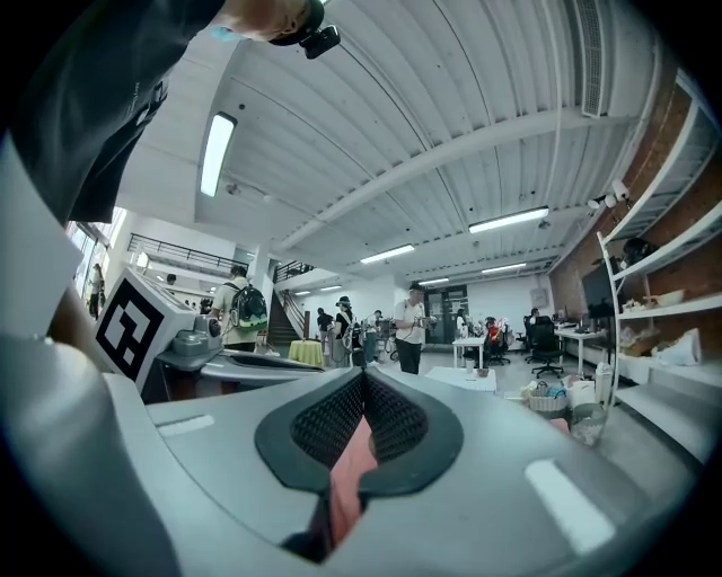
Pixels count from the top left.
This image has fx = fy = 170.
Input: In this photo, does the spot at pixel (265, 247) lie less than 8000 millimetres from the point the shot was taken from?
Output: yep
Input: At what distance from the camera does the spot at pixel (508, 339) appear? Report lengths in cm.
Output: 345.7 centimetres
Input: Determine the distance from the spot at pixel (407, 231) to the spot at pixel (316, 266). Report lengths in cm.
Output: 246.8 centimetres
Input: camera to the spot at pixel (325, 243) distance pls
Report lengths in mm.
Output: 3788 millimetres
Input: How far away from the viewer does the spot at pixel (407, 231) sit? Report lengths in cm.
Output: 321.6 centimetres
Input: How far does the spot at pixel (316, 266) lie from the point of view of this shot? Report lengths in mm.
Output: 4374 millimetres
